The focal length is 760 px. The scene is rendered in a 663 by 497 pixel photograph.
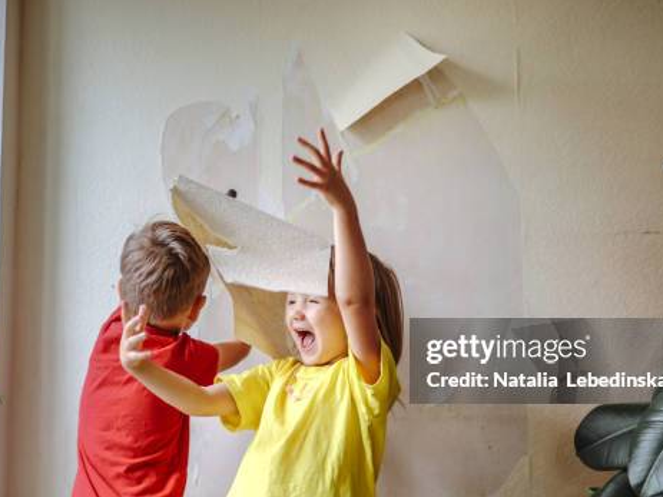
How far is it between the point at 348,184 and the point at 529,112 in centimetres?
46

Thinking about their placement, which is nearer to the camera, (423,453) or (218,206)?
(218,206)

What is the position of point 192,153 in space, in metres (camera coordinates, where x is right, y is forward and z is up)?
(-0.34, 1.83, 0.23)

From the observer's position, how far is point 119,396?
148 centimetres

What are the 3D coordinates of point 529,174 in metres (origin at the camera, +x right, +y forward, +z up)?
(0.47, 1.80, 0.18)

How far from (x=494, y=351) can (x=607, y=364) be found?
0.26 metres

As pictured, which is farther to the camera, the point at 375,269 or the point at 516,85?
the point at 516,85

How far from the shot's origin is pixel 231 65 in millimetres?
1851

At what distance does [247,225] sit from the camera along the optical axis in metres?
1.44

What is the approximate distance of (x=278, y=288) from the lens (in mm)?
1438

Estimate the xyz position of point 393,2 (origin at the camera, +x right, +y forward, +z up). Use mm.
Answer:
(149, 1846, 596)

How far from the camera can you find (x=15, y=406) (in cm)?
181

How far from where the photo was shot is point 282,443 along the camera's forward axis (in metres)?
1.35

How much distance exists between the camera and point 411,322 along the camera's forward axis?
5.78 ft

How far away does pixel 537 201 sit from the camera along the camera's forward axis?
179 cm

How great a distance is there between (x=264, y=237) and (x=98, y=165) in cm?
63

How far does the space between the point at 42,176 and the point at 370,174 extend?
80 cm

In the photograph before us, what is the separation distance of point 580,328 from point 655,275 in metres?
0.22

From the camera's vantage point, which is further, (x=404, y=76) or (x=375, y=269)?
(x=404, y=76)

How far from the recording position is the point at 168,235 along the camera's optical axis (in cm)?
153

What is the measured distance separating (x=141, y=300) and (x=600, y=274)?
104 centimetres
